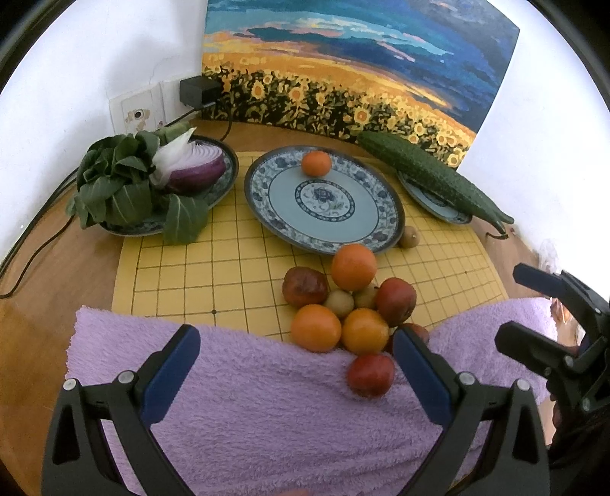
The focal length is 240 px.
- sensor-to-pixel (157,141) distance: 15.0 centimetres
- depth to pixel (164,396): 6.4 centimetres
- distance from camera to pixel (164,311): 15.8 centimetres
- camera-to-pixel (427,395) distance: 6.7 centimetres
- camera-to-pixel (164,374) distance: 6.8 centimetres
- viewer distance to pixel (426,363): 7.4 centimetres
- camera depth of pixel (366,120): 32.4 centimetres
